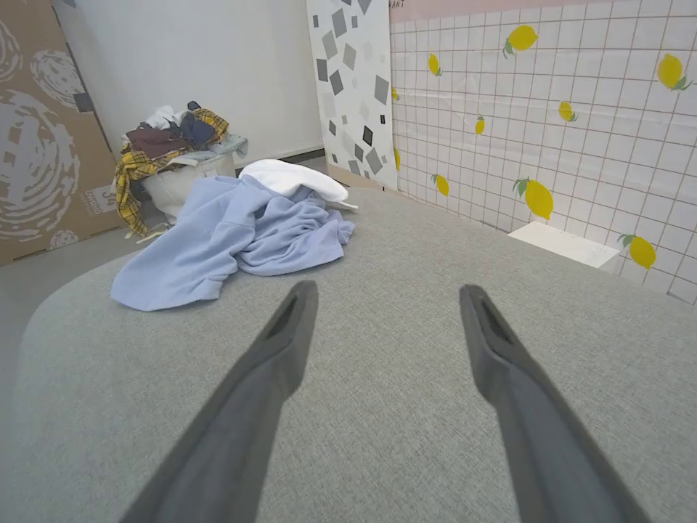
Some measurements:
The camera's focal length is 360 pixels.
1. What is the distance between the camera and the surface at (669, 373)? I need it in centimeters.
22.4
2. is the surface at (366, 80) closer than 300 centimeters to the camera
Yes
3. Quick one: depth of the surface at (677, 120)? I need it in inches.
23.0
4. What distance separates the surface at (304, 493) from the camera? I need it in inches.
7.8
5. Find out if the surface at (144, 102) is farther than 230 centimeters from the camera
No
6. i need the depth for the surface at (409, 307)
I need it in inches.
12.3
